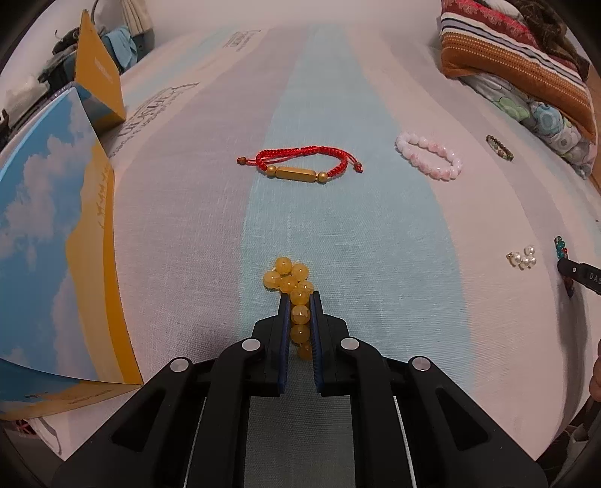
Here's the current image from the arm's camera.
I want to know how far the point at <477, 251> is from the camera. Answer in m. Roughly 0.142 m
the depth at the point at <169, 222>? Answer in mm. Roughly 152 mm
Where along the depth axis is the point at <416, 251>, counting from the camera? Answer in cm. Roughly 14.2 cm
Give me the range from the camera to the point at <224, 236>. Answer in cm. Roughly 14.5 cm
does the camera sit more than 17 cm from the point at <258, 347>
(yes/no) No
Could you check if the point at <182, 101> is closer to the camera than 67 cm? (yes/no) Yes
